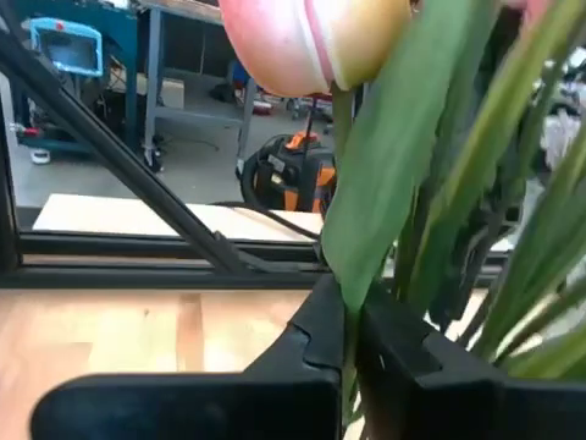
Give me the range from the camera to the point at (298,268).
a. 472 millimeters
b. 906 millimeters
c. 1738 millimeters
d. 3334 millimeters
a. 472 millimeters
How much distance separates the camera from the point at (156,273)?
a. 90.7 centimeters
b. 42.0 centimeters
b. 42.0 centimeters
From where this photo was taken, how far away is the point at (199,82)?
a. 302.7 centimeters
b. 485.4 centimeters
a. 302.7 centimeters
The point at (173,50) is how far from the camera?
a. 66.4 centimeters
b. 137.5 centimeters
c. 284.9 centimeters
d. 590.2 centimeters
c. 284.9 centimeters
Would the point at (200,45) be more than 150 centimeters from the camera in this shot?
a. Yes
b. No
a. Yes
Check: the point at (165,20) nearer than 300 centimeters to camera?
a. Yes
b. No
a. Yes
